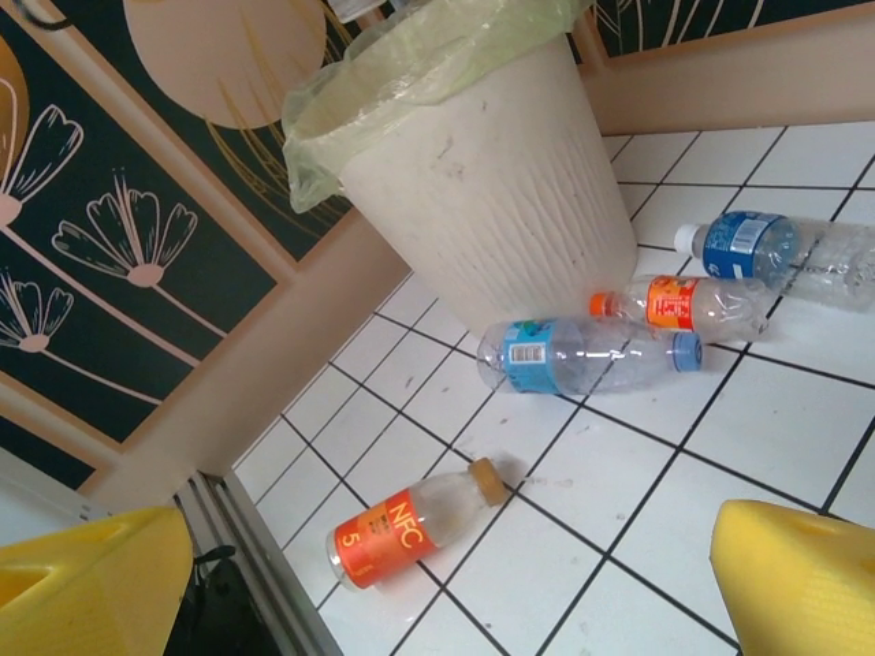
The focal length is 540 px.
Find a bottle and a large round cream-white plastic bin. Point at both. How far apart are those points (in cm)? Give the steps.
Bottle: pixel (429, 513), depth ≈ 45.0 cm
Large round cream-white plastic bin: pixel (490, 190), depth ≈ 43.7 cm
Gap across the image ≈ 27.0 cm
Depth gap = 45.0 - 43.7 = 1.3 cm
Straight-line distance = √(gap across the image² + depth gap²) = √(27.0² + 1.3²) = 27.0 cm
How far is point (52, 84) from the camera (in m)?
0.60
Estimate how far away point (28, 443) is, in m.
0.67
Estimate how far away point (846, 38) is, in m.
0.50
